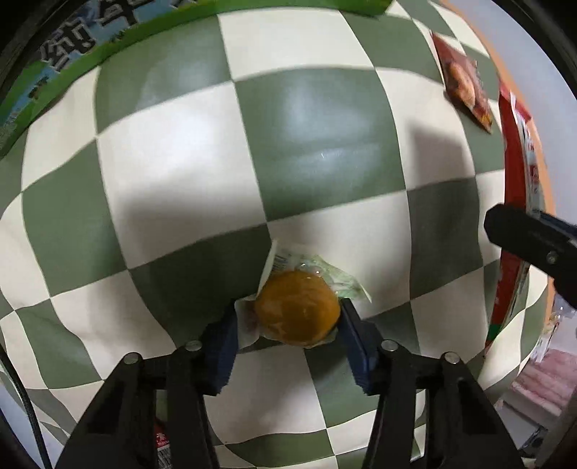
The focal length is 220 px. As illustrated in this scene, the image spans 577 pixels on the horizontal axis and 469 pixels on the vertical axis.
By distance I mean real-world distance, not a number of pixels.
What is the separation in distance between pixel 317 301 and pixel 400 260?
67 mm

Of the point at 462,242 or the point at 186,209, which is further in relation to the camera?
the point at 462,242

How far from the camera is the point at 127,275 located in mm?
100

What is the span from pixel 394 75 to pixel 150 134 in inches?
6.25

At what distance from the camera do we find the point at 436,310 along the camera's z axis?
0.446ft

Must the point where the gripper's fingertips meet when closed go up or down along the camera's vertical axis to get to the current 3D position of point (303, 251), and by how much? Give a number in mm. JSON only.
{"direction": "up", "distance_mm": 30}

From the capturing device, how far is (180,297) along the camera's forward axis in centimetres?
11.0

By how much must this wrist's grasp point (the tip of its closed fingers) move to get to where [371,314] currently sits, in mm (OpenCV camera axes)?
(52, 12, 2)

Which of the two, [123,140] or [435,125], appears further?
[435,125]

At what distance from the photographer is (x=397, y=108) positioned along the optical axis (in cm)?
11.2

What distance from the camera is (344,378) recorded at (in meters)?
0.134

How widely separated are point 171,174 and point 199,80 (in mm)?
56

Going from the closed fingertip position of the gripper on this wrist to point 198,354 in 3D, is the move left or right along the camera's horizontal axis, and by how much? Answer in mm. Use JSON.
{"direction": "left", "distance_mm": 34}

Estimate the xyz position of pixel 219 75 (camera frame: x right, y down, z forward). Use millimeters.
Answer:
(-40, -92, 92)

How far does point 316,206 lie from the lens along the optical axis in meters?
0.115

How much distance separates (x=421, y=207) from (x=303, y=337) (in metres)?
0.106

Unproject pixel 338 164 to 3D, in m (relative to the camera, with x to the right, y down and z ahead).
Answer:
(0.025, -0.042, 0.112)

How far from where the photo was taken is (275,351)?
128 millimetres

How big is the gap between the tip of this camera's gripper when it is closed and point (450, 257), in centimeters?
12.0

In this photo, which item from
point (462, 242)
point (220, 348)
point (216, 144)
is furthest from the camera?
point (462, 242)

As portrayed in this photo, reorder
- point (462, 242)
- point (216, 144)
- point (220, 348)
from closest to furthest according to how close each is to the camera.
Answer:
1. point (220, 348)
2. point (216, 144)
3. point (462, 242)

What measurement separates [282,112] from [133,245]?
0.352ft

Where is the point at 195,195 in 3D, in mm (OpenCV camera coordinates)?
(-48, -24, 102)

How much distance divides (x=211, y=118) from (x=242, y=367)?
5.91 inches

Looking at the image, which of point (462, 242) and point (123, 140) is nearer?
point (123, 140)

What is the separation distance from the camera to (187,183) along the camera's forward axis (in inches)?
3.94

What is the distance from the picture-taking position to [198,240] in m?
0.106
